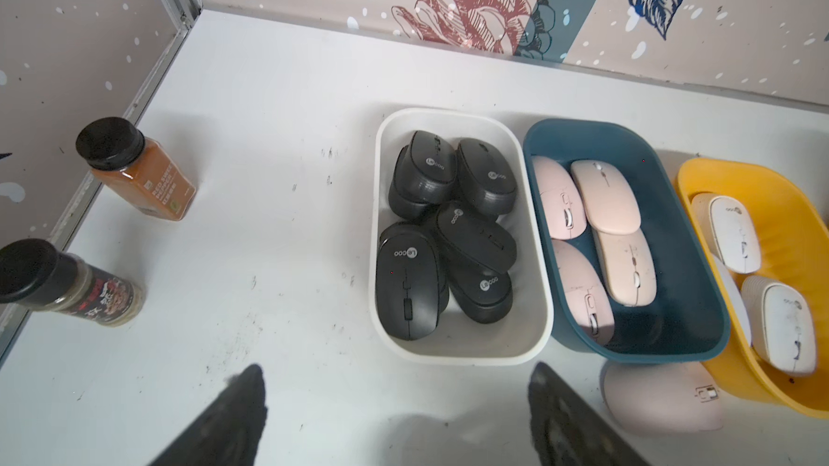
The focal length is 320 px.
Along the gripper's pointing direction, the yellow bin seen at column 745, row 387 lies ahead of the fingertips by 122 mm.
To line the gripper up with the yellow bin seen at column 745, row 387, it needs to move 322 mm right.
